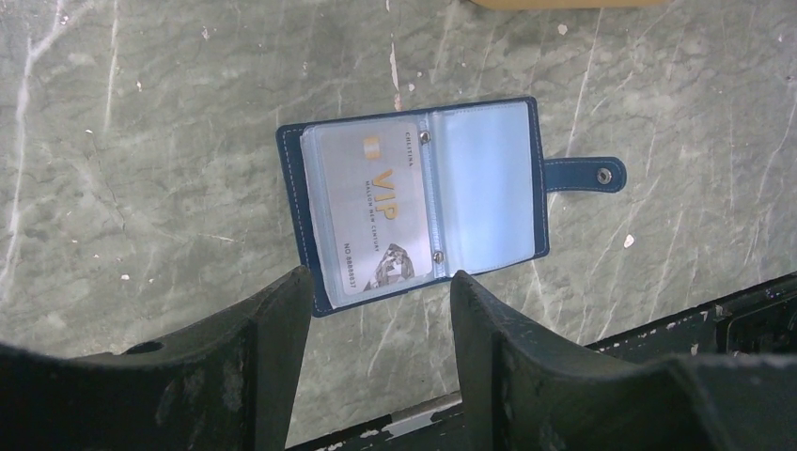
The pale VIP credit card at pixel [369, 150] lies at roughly 21.1 centimeters from the camera.
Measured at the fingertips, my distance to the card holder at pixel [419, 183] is 8.8 centimeters.
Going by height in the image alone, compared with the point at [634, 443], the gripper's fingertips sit higher.
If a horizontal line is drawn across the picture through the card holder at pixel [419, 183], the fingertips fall below it.
